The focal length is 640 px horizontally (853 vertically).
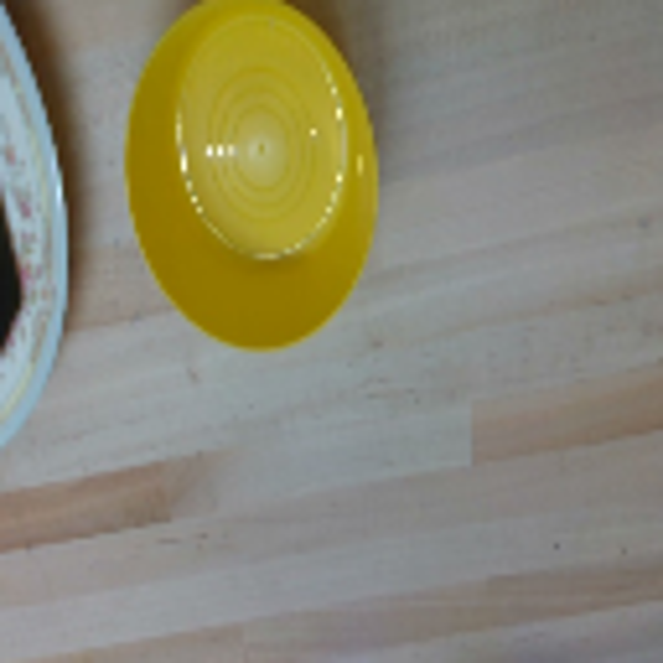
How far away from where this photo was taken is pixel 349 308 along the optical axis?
13.74 inches

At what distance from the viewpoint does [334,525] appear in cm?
39.9

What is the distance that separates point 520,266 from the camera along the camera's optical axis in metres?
0.337

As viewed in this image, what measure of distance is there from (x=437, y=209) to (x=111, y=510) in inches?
9.57

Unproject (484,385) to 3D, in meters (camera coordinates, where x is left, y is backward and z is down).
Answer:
(-0.086, -0.361, 0.024)

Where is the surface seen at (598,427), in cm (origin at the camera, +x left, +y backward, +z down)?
(-15.2, -36.9, 4.2)

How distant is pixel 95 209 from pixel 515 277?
222 mm

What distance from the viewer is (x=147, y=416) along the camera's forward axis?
1.235 ft

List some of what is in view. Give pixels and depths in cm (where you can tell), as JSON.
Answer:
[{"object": "yellow bowl", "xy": [251, 163], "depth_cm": 32.4}, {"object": "white dish", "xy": [28, 235]}]

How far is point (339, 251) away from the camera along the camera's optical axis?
1.060 ft

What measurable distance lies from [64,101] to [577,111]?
0.249 meters

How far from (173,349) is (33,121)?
0.365 feet

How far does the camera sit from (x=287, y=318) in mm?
325

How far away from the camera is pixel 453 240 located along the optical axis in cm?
33.2

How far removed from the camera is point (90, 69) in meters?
0.313
